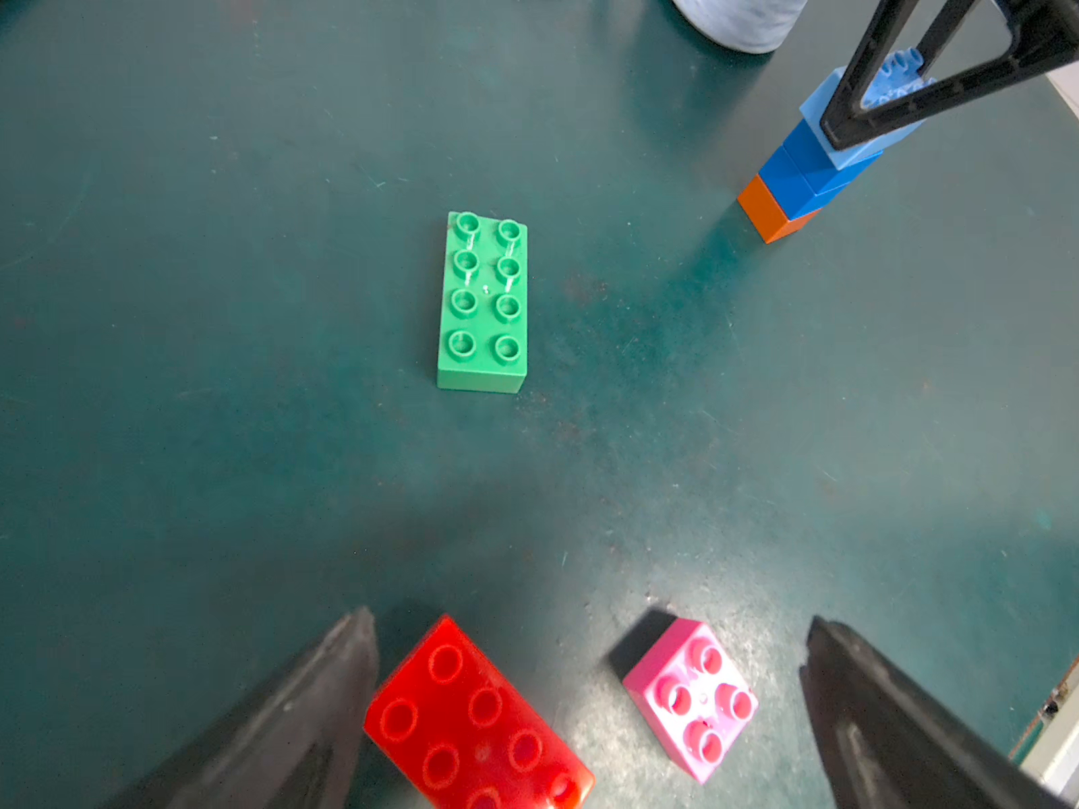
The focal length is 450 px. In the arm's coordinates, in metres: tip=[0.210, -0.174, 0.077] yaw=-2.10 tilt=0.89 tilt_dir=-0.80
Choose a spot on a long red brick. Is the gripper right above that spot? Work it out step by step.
Long red brick: pixel (475, 728)
Going straight down, the gripper lands at: (529, 626)
Offset right in the picture ≈ -0.018 m
Offset up in the picture ≈ -0.022 m
Picture right, in the arm's axes = (cos(yaw), sin(yaw)) = (cos(-2.10), sin(-2.10)) = (-0.505, -0.863)
Picture up, in the arm's axes = (-sin(yaw), cos(yaw)) = (0.863, -0.505)
Move = offset right × picture right + offset up × picture up = -0.018 × (-0.505, -0.863) + (-0.022) × (0.863, -0.505) = (-0.010, 0.027) m
New position = tip + move = (0.210, -0.174) + (-0.010, 0.027) = (0.200, -0.147) m
Length of the move = √((-0.010)² + 0.027²) = 0.029 m
Lined up (within 0.02 m)? 0.029 ≥ 0.02, so no
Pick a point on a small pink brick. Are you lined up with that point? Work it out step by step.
Small pink brick: pixel (693, 694)
Going straight down, the gripper lands at: (529, 626)
Offset right in the picture ≈ 0.048 m
Offset up in the picture ≈ -0.018 m
Picture right, in the arm's axes = (cos(yaw), sin(yaw)) = (cos(-2.10), sin(-2.10)) = (-0.505, -0.863)
Picture up, in the arm's axes = (-sin(yaw), cos(yaw)) = (0.863, -0.505)
Move = offset right × picture right + offset up × picture up = 0.048 × (-0.505, -0.863) + (-0.018) × (0.863, -0.505) = (-0.040, -0.032) m
New position = tip + move = (0.210, -0.174) + (-0.040, -0.032) = (0.170, -0.206) m
Length of the move = √((-0.040)² + (-0.032)²) = 0.051 m
Lined up (within 0.02 m)? 0.051 ≥ 0.02, so no
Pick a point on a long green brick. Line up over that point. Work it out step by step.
Long green brick: pixel (483, 304)
Going straight down, the gripper lands at: (529, 626)
Offset right in the picture ≈ -0.026 m
Offset up in the picture ≈ 0.104 m
Picture right, in the arm's axes = (cos(yaw), sin(yaw)) = (cos(-2.10), sin(-2.10)) = (-0.505, -0.863)
Picture up, in the arm's axes = (-sin(yaw), cos(yaw)) = (0.863, -0.505)
Move = offset right × picture right + offset up × picture up = -0.026 × (-0.505, -0.863) + 0.104 × (0.863, -0.505) = (0.103, -0.030) m
New position = tip + move = (0.210, -0.174) + (0.103, -0.030) = (0.313, -0.204) m
Length of the move = √(0.103² + (-0.030)²) = 0.107 m
Already lined up (within 0.02 m)? 0.107 ≥ 0.02, so no
